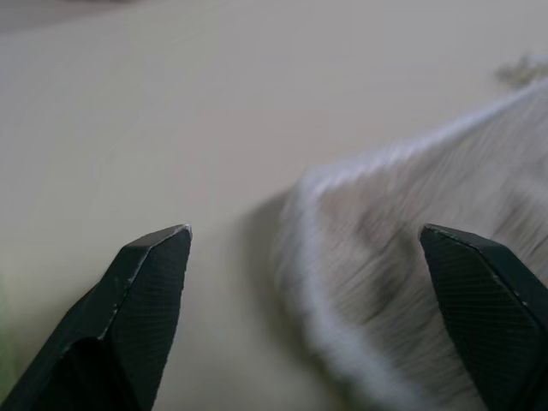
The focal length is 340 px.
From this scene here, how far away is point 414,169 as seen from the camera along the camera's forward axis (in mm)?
121

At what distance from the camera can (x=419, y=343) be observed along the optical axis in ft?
0.28

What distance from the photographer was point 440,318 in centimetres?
9.0

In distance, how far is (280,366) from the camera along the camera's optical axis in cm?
8.6

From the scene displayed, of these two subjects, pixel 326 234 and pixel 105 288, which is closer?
pixel 105 288

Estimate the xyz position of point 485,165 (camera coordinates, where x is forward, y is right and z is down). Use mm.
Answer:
(125, 80, -16)

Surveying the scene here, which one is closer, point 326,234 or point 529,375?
point 529,375

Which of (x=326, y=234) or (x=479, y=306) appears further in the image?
(x=326, y=234)

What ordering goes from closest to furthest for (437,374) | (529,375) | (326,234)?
(529,375), (437,374), (326,234)

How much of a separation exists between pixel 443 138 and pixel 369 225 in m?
0.06

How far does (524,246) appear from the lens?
0.10 meters

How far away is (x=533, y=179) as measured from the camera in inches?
4.68

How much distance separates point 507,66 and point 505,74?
0.040 ft

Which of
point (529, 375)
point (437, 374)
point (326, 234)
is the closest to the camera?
point (529, 375)

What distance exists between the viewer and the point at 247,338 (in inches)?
3.58

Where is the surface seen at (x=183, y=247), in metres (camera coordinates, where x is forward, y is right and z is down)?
(0.092, -0.025, 0.011)

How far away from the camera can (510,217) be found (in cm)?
10.8

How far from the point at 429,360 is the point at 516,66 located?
20.8 centimetres

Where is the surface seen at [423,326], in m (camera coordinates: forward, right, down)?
(0.089, 0.040, 0.032)

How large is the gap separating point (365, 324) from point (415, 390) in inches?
0.75

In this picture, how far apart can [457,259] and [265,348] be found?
5.3 centimetres

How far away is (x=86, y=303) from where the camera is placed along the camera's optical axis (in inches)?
2.42

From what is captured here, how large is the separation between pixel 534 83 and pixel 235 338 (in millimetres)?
210
